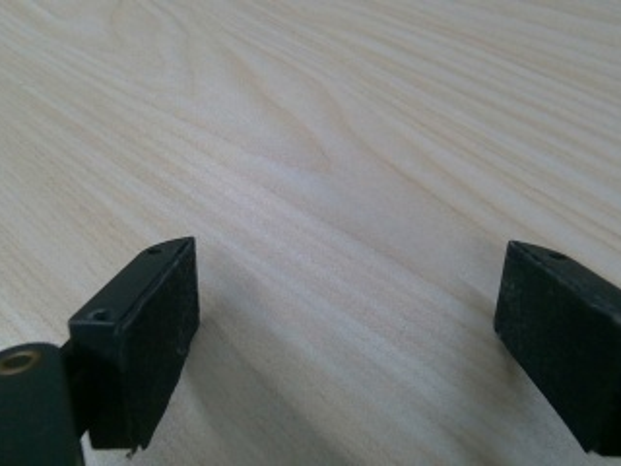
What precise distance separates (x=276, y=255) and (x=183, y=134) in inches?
2.10

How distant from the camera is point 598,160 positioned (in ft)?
0.428

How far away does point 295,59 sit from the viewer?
0.153 m

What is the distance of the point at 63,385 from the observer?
49 mm

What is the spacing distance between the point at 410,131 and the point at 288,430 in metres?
0.095

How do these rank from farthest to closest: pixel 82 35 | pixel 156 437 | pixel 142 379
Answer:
pixel 82 35, pixel 156 437, pixel 142 379

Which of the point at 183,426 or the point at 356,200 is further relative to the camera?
the point at 356,200

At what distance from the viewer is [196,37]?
15.9 centimetres

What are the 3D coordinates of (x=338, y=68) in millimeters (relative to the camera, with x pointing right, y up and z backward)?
(10, 58, -150)

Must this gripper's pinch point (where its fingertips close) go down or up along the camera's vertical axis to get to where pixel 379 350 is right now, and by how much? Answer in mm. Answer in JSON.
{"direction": "down", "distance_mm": 22}

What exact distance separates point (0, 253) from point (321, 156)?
0.095 metres

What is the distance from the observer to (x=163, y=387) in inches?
2.74

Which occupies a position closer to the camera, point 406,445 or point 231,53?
point 406,445

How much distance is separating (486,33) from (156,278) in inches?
6.05

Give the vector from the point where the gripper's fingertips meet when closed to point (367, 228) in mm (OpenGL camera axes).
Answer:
(8, 8, -6)

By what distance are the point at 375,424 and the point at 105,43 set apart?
159mm

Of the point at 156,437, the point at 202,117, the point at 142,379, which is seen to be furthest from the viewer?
the point at 202,117

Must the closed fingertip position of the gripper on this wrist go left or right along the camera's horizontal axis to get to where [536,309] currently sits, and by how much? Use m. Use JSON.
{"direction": "right", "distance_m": 0.034}

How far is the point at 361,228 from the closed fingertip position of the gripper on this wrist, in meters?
0.012

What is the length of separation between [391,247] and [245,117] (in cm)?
6.5

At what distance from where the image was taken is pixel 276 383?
0.324ft

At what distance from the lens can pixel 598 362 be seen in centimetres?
6.3

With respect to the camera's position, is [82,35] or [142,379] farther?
[82,35]

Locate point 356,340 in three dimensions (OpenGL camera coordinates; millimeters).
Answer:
(11, -26, -104)

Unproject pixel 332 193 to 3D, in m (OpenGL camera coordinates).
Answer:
(0.007, 0.012, -0.124)

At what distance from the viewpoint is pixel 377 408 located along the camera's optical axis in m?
0.096

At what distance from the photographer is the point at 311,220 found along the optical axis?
0.394 ft
